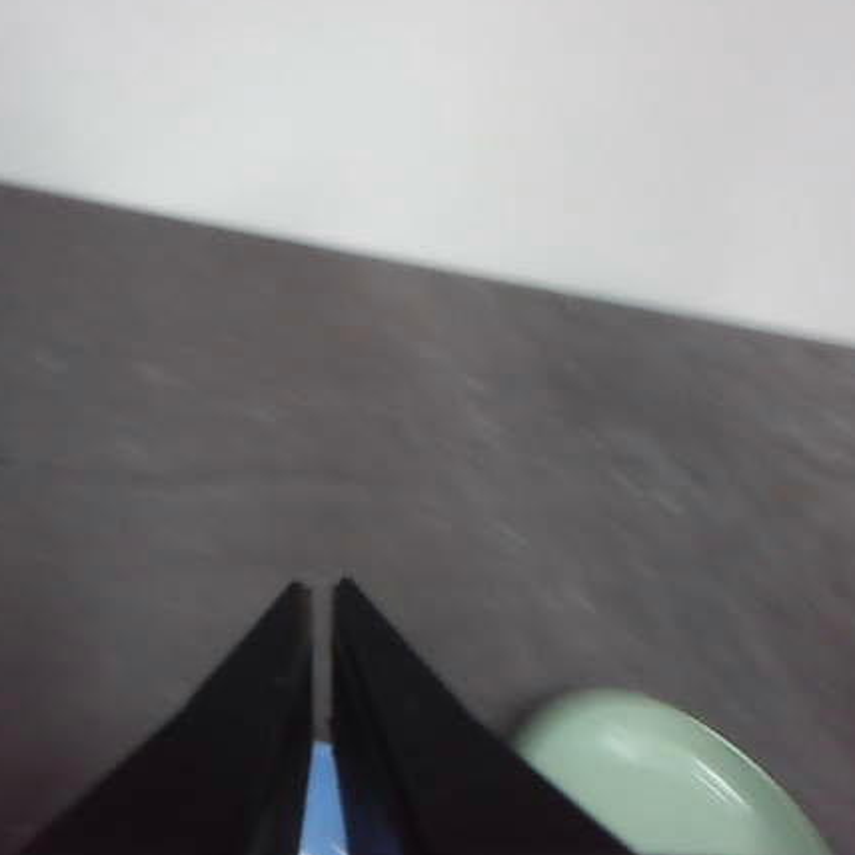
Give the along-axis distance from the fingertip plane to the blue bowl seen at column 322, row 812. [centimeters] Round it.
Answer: That'd be 21 cm.
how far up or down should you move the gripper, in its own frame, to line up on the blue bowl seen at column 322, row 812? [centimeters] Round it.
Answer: You'd move 25 cm down.
